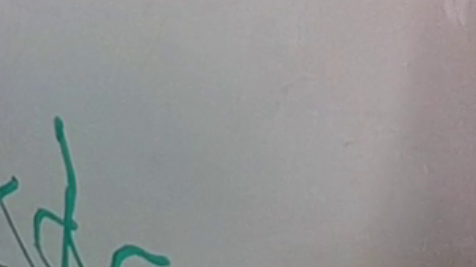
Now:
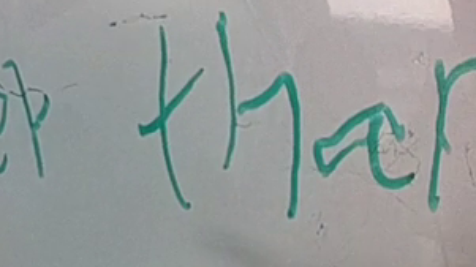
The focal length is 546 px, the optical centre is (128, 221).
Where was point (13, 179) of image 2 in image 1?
out of view
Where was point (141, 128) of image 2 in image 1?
out of view
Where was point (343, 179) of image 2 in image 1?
out of view
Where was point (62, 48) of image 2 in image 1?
out of view
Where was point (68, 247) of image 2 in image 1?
[75, 7]
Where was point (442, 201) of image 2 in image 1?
out of view
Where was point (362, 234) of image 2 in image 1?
out of view
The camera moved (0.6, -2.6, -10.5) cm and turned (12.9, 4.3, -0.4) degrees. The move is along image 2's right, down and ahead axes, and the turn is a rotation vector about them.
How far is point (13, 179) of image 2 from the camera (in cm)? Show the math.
Match in image 1: out of view, so can't triangulate
Depth: about 20.4 cm
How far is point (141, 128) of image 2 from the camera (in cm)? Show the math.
Match in image 1: out of view, so can't triangulate
Depth: about 15.9 cm
